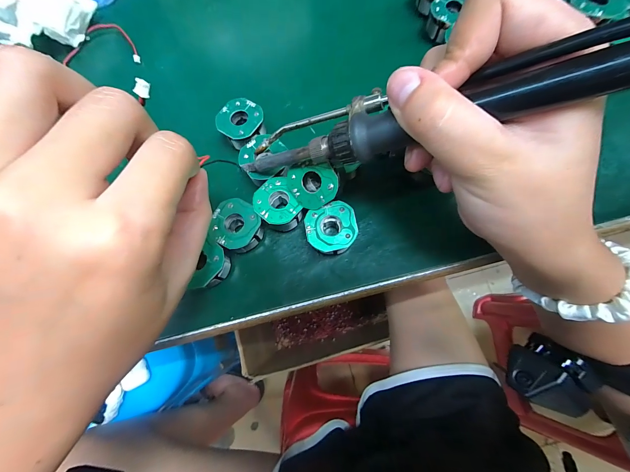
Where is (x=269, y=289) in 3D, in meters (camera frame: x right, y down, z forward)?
(-0.029, 0.035, 0.177)

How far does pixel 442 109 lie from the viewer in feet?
0.30

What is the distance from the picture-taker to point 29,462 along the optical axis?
92 millimetres

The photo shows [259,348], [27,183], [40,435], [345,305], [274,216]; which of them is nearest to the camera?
[27,183]

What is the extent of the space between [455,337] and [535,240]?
1.050ft

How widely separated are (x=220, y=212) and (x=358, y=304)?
0.76m

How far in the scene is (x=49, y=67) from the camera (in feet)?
0.26

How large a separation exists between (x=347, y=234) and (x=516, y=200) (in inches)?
3.23

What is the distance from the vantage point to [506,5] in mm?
89

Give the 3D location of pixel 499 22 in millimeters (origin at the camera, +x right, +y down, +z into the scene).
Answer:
(61, -71, 91)

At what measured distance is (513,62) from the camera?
0.320ft

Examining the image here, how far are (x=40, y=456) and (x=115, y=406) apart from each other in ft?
1.58

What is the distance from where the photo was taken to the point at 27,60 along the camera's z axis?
7.5cm

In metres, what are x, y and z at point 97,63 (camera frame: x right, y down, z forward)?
(-0.206, -0.164, 0.260)

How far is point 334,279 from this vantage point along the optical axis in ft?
0.57

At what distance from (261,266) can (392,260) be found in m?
0.09

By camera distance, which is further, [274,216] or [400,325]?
[400,325]

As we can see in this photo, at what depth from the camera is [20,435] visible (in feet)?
0.29

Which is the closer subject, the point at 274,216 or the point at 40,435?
the point at 40,435

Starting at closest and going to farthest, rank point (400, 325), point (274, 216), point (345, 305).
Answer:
1. point (274, 216)
2. point (400, 325)
3. point (345, 305)

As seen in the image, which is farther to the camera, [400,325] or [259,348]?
[259,348]

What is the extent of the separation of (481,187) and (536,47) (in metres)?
0.05

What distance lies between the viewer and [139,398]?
47.4 centimetres
